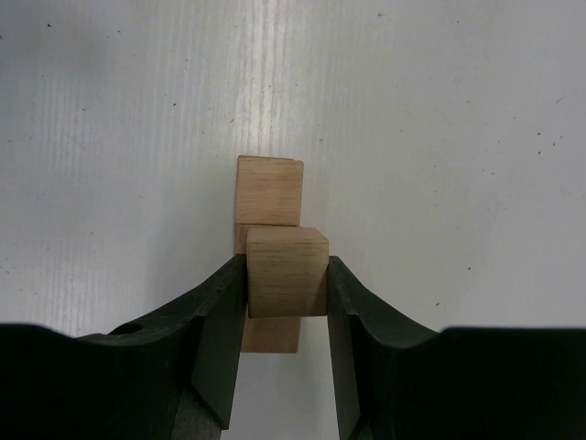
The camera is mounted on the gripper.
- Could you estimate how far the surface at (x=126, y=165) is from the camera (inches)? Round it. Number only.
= 8
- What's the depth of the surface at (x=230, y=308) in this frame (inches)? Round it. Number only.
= 4
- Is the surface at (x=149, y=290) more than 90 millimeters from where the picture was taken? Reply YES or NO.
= YES
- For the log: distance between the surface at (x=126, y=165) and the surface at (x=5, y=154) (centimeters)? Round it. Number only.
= 6
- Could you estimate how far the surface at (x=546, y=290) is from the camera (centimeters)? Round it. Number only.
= 24
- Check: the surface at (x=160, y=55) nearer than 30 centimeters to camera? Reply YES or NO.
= YES
